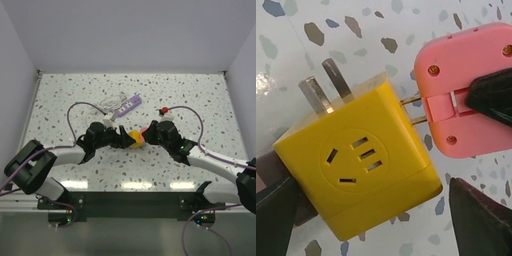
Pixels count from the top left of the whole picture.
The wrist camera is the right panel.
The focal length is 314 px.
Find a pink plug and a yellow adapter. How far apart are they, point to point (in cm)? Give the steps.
Pink plug: at (468, 62), depth ≈ 14.9 cm
Yellow adapter: at (356, 170), depth ≈ 13.8 cm
Offset in the image plane ≈ 7.3 cm
Depth offset = 14.9 - 13.8 = 1.1 cm
Distance = √(offset in the image plane² + depth offset²) = √(7.3² + 1.1²) = 7.4 cm
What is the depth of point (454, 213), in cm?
13.7
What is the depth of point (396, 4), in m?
0.302
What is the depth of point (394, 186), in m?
0.141
